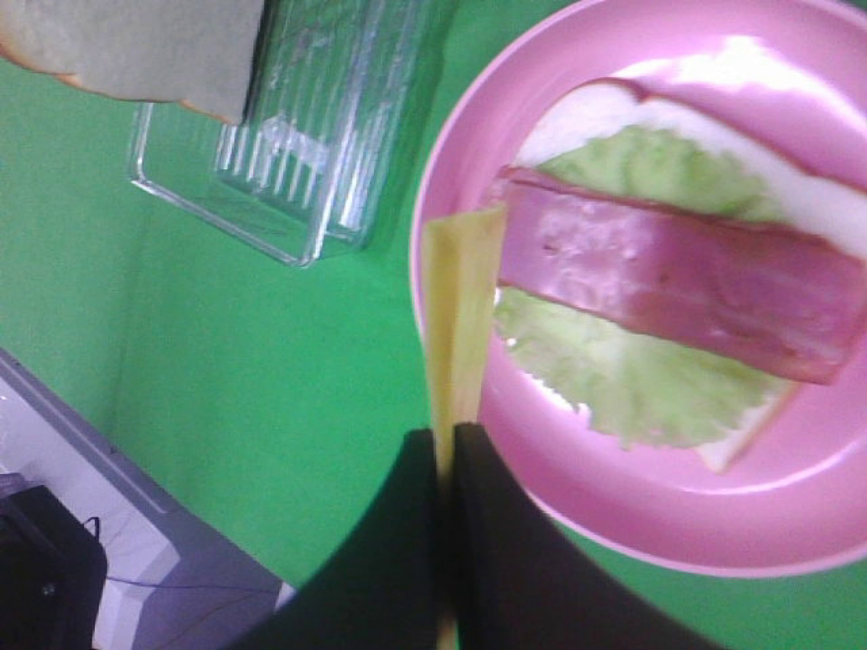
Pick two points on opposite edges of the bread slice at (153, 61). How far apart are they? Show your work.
Real size ≈ 11.5 cm
Opposite edges: (14, 61), (252, 61)
Apparent size = 252 − 14 = 238 px
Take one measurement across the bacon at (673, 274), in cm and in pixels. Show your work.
Real size ≈ 4.3 cm
Opposite edges: (655, 335), (692, 214)
Apparent size = √((692 − 655)² + (335 − 214)²) = 127 px
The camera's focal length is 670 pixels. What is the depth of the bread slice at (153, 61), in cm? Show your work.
Depth = focal length × real size ÷ apparent size = 670 × 11.5 ÷ 238 = 32.4 cm
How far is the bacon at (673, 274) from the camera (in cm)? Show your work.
Depth = focal length × real size ÷ apparent size = 670 × 4.3 ÷ 127 = 22.7 cm
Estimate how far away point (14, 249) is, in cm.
52.4
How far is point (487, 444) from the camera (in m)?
0.108
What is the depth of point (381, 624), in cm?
6.4
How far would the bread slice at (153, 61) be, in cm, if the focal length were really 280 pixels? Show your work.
Depth = focal length × real size ÷ apparent size = 280 × 11.5 ÷ 238 = 13.5 cm
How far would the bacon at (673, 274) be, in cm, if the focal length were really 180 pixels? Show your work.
Depth = focal length × real size ÷ apparent size = 180 × 4.3 ÷ 127 = 6.1 cm
